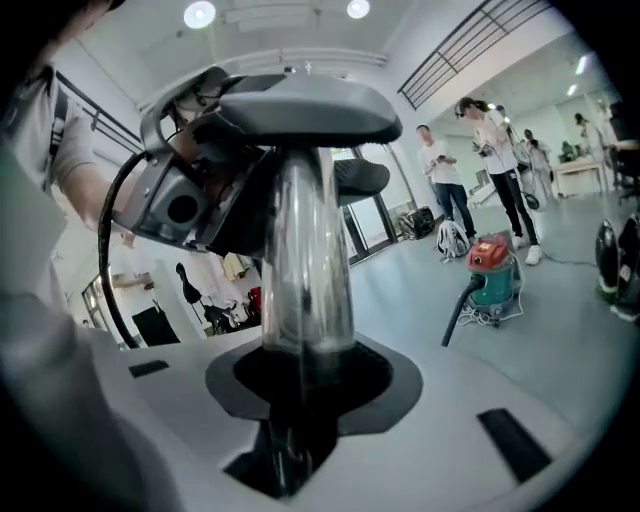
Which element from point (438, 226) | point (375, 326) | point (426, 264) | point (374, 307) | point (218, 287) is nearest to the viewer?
point (375, 326)

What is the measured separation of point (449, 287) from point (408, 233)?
6.590 feet

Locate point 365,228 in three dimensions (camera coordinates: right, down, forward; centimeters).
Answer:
(99.5, -44.2, 289.0)

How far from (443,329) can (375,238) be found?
7.834 ft

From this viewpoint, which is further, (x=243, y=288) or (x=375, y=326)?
(x=243, y=288)

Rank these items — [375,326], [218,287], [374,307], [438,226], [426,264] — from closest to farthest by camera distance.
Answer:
[375,326] → [374,307] → [426,264] → [218,287] → [438,226]

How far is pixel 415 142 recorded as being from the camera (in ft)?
8.99

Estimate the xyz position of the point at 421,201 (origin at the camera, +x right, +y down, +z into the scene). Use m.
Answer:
(2.408, -1.118, 2.923)

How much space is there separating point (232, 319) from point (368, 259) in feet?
8.18

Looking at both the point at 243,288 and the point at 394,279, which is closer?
the point at 394,279

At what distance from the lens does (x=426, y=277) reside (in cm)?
136.8

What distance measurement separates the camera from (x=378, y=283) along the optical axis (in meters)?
1.75

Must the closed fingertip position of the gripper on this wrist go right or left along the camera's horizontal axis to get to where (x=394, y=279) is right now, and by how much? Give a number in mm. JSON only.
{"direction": "right", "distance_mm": 953}

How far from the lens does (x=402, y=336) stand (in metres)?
0.86

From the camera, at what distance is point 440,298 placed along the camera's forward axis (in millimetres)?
994

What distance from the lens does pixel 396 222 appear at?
301.0 centimetres

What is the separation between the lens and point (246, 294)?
6.656 ft

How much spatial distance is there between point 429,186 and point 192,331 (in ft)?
18.05

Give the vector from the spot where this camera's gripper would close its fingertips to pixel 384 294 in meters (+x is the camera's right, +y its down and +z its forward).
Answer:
(0.733, 0.407, 1.363)

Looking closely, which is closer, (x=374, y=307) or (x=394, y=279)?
(x=374, y=307)

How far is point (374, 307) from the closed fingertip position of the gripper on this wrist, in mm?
1444

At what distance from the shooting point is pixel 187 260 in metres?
1.68

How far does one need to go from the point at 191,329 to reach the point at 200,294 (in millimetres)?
732

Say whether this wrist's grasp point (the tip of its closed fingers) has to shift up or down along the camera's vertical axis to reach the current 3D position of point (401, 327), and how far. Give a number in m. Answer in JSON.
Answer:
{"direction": "down", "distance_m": 0.509}

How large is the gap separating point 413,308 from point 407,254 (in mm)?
1365

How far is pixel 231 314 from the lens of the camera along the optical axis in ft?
5.97

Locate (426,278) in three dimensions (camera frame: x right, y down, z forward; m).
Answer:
(1.157, 0.289, 1.351)
